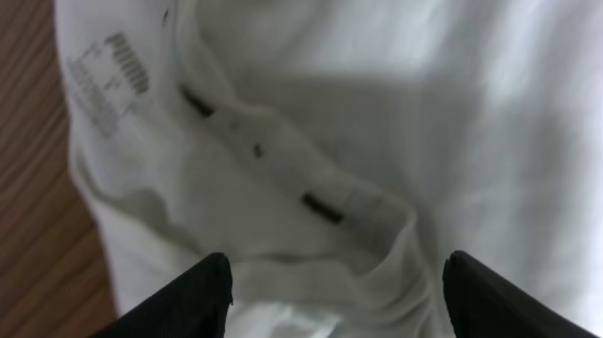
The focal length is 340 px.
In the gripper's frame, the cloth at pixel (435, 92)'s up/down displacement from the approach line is 1.6 inches up.
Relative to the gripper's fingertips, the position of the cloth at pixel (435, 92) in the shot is higher.
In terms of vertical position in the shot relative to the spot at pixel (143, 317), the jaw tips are further up.
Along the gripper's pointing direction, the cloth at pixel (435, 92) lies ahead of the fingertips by 1.2 inches.
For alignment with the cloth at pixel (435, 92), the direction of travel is right.
